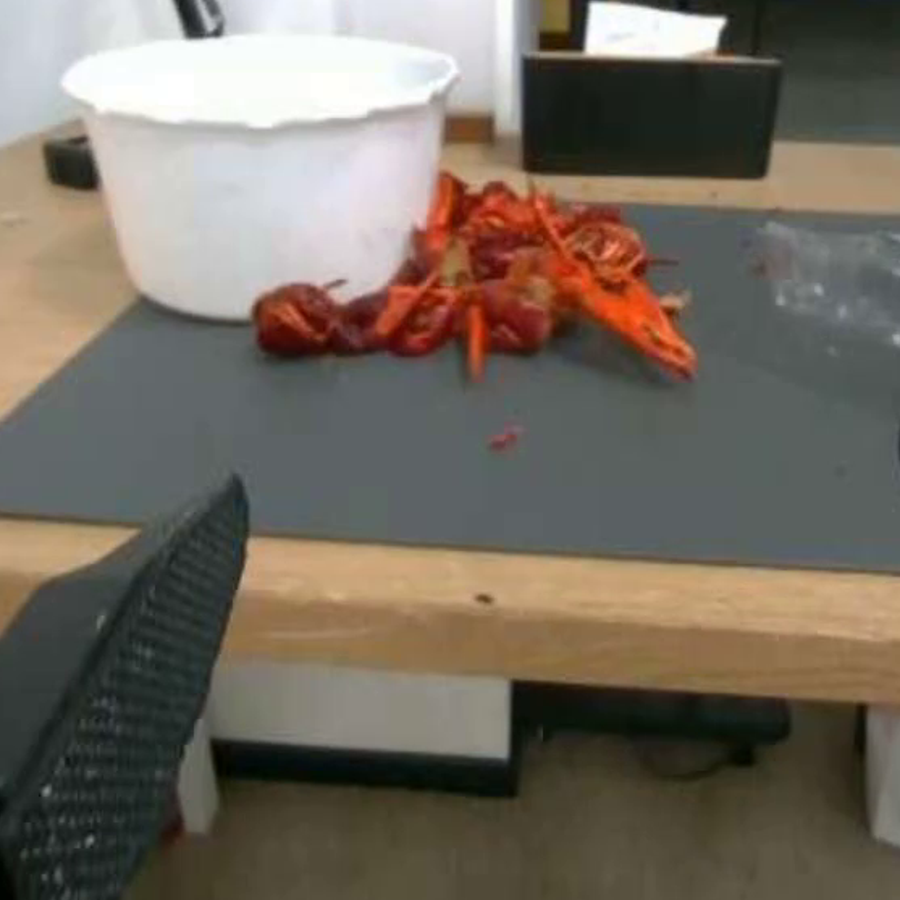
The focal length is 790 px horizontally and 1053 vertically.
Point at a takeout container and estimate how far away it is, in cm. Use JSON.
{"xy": [264, 159], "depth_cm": 40.1}
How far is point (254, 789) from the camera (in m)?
1.181
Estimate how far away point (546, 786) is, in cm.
120.3
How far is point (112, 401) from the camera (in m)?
0.374
